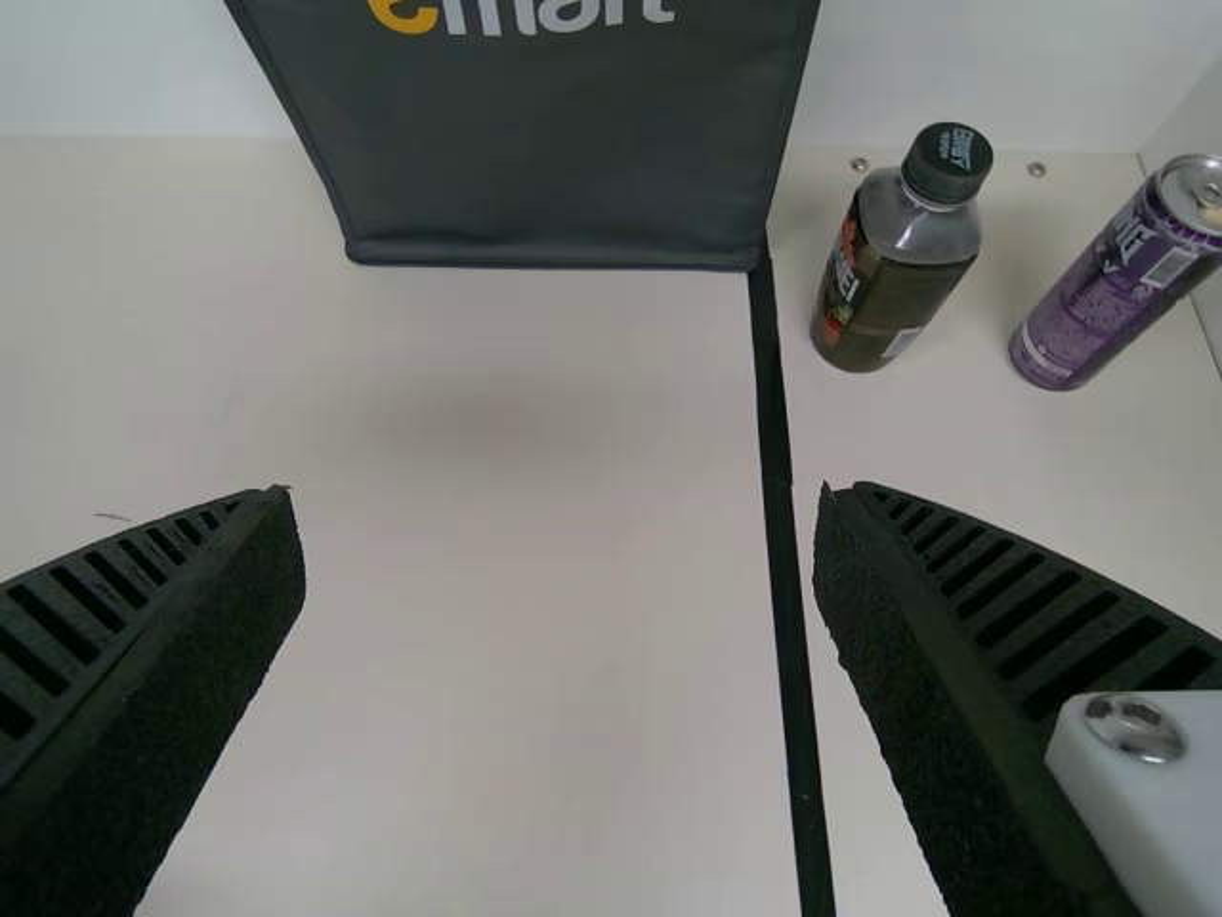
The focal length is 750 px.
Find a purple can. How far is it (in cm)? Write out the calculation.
Position in the image: (1117, 277)
Edge pixels: (1095, 239), (1168, 312)
Size in the image = sqrt((1168 - 1095)^2 + (312 - 239)^2) = 103 px
Real size ≈ 5.7 cm
Distance = focal length * real size / size in the image = 750 * 5.7 / 103 = 41.5 cm
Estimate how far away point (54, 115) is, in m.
0.575
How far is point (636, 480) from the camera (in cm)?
47.5
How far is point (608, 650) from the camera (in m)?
0.429
